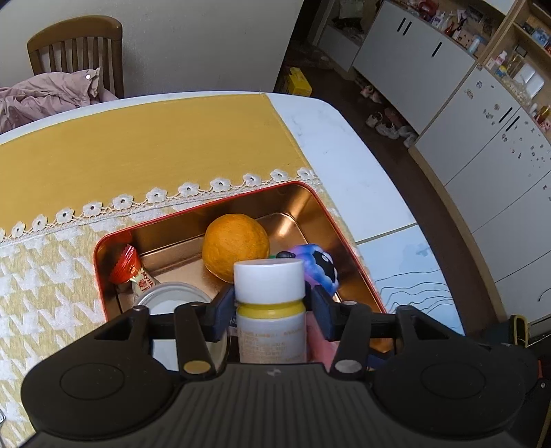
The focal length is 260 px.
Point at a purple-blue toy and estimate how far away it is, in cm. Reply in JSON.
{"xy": [319, 267], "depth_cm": 18.5}
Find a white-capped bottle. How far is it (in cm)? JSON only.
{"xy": [270, 310], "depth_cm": 12.3}
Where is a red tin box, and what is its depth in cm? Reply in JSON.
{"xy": [320, 207], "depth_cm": 21.3}
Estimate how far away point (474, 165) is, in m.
1.292
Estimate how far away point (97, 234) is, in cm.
20.6
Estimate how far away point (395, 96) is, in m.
1.708
